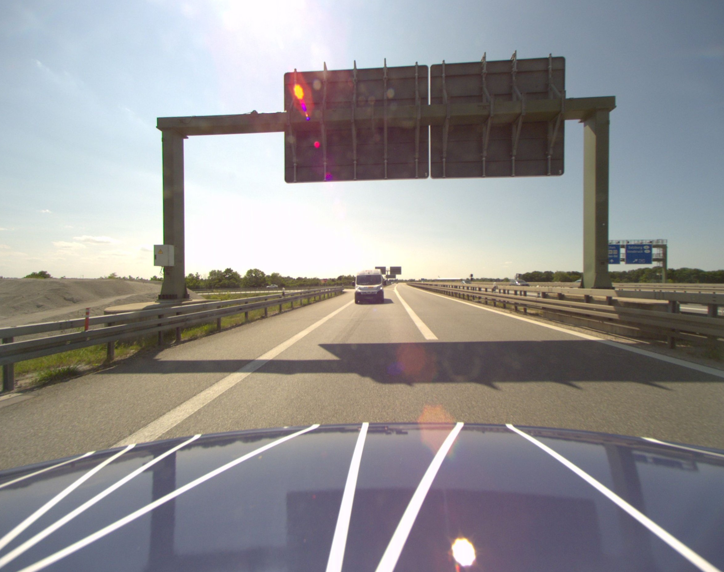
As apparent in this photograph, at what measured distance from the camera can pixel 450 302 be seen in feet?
61.5

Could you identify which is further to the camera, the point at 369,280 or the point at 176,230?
the point at 369,280

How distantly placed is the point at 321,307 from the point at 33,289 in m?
52.9

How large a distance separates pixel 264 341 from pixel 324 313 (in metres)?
6.48

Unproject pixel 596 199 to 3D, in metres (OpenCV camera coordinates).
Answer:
(7.43, -2.73, 8.75)

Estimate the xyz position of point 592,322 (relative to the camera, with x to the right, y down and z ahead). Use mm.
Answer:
(6656, 1064, 7996)

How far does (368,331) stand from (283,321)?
4.55 m

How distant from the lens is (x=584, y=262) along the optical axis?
30.4ft

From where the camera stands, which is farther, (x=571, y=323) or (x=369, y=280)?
(x=369, y=280)

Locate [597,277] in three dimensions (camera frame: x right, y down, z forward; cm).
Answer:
(745, -28, 876)

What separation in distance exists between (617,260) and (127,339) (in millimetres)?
79124

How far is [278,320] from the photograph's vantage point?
40.9ft

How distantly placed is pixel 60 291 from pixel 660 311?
6500cm

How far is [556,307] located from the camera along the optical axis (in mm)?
9268

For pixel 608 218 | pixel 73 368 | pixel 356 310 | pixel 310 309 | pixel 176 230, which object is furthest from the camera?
pixel 310 309

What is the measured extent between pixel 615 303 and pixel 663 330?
6.90 ft

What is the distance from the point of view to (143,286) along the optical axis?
6023 centimetres

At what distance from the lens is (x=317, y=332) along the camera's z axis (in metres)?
9.54

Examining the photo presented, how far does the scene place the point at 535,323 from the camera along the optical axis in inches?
390

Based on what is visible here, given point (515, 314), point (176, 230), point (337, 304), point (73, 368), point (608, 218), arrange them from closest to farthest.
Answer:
point (73, 368) → point (608, 218) → point (176, 230) → point (515, 314) → point (337, 304)

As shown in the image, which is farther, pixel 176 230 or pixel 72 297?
pixel 72 297

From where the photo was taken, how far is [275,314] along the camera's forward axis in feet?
51.6

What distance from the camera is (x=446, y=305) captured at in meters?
17.1
